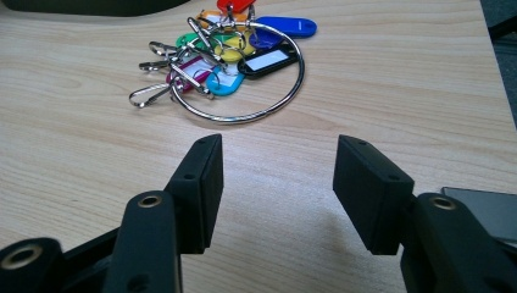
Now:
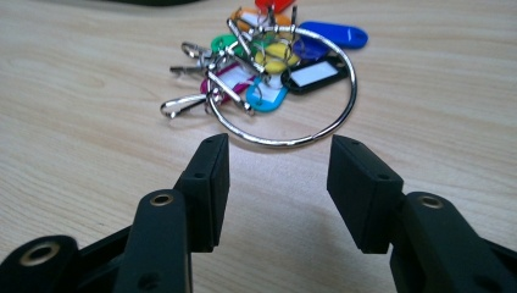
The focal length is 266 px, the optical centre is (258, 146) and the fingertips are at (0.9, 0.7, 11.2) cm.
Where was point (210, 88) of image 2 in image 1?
[172, 77]
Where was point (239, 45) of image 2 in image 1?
[200, 40]
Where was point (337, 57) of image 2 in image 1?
[289, 45]
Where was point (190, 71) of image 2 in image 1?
[158, 67]
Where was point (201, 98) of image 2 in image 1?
[166, 86]
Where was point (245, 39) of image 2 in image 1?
[205, 34]
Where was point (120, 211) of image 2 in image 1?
[93, 188]
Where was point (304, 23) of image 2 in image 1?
[259, 18]
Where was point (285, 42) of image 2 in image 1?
[238, 34]
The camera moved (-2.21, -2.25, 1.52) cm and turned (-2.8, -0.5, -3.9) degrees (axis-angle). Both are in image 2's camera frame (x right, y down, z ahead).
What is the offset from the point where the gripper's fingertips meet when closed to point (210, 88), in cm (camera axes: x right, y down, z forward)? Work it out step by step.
Same point in image 1: (172, 77)
Lens distortion: small
With the camera's turn undone = (172, 77) rotated by (2.8, 0.5, 3.9) degrees = (179, 57)
Disparity in x = 179 - 210 = -31 px
Pixels from centre = 179 - 258 = -79 px
Depth = (focal length * move right - pixels from centre * move ahead) / disparity = (266 * (-2.21) - (-79) * 1.52) / (-31) = (-587.86 - (-120.08)) / (-31) = -467.78 / (-31) = 15.1 cm
Right of the camera = (x - centre x) * depth / focal length = (210 - 258) * 15.1 / 266 = -2.7 cm
Down from the camera = (y - centre y) * depth / focal length = (88 - 146) * 15.1 / 266 = -3.3 cm
From the fingertips = (right, down, depth) - fingertips = (-2.7, -3.3, 15.1) - (0.9, 0.7, 11.2) = (-3.6, -4.0, 3.9) cm
Between the fingers? no
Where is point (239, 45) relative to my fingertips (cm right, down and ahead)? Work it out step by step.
Same point in image 1: (200, 40)
Lens distortion: small
With the camera's turn undone = (200, 40) rotated by (2.8, 0.5, 3.9) degrees = (209, 21)
Disparity in x = 209 - 239 = -30 px
Pixels from centre = 209 - 258 = -49 px
Depth = (focal length * move right - pixels from centre * move ahead) / disparity = (266 * (-2.21) - (-49) * 1.52) / (-30) = (-587.86 - (-74.48)) / (-30) = -513.38 / (-30) = 17.1 cm
Right of the camera = (x - centre x) * depth / focal length = (239 - 258) * 17.1 / 266 = -1.2 cm
Down from the camera = (y - centre y) * depth / focal length = (45 - 146) * 17.1 / 266 = -6.5 cm
From the fingertips = (right, down, depth) - fingertips = (-1.2, -6.5, 17.1) - (0.9, 0.7, 11.2) = (-2.1, -7.2, 5.9) cm
Between the fingers? no
